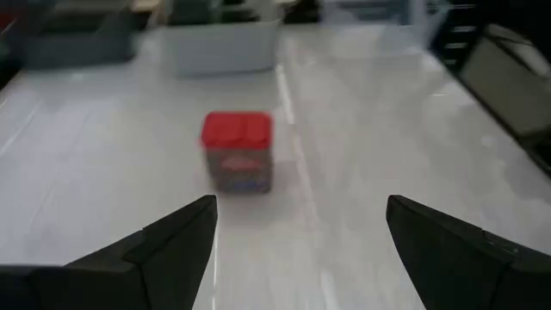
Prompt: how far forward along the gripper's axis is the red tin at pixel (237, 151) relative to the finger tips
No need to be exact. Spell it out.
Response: fourteen centimetres

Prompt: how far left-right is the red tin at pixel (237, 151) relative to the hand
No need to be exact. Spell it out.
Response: left: five centimetres

